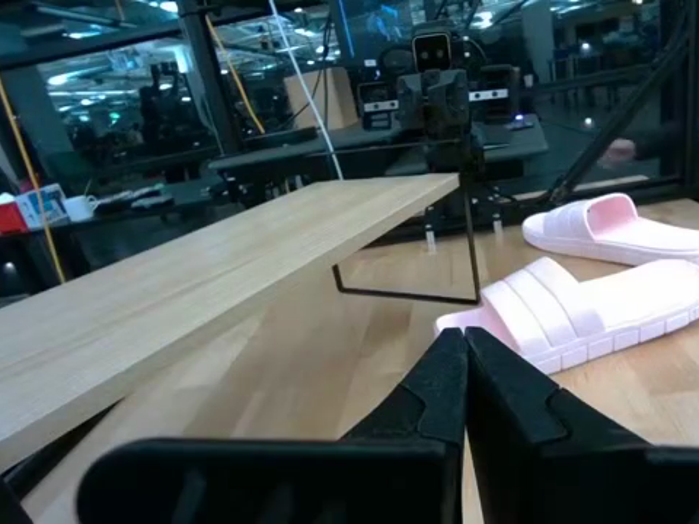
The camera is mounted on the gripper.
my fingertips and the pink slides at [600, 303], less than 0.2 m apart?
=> Nope
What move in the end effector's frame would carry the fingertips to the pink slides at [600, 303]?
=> Right: 0.141 m / down: 0.110 m / forward: 0.267 m
